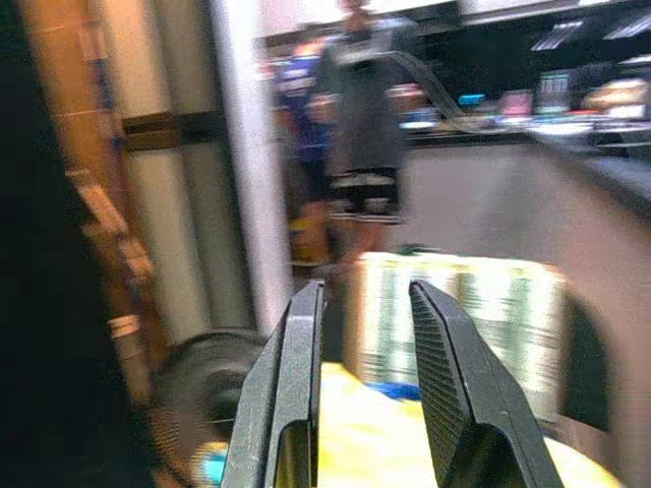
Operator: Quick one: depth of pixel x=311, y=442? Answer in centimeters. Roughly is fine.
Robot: That's 7 centimetres.
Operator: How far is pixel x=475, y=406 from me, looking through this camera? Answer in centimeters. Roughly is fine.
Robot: 7 centimetres, roughly.
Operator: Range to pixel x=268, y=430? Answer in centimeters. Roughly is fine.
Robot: It's about 7 centimetres away.
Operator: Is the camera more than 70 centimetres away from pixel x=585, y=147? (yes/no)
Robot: yes
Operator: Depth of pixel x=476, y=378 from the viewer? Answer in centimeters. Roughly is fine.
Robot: Close to 7 centimetres.
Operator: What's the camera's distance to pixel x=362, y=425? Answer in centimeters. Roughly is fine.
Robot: 29 centimetres from the camera.
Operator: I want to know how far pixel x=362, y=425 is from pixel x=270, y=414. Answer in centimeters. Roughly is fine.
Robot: Approximately 25 centimetres.
